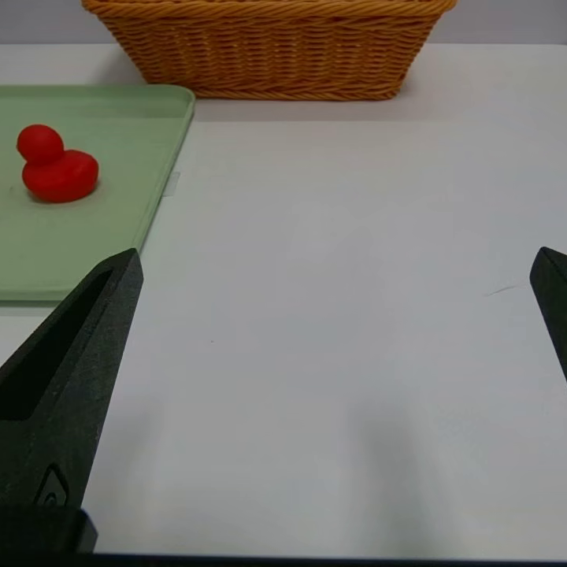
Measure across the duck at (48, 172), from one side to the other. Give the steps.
Real size ≈ 3.6 cm
Edges: (32, 196), (65, 149)
Size in the image = √((65 − 32)² + (196 − 149)²) = 57 px
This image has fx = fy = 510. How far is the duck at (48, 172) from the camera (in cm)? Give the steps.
Distance = focal length × real size / size in the image = 510 × 3.6 / 57 = 32.2 cm
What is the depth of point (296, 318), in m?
0.25
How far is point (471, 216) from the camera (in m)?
0.32
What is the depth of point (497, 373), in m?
0.23
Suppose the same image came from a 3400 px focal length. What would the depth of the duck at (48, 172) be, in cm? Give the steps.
Distance = focal length × real size / size in the image = 3400 × 3.6 / 57 = 214.7 cm
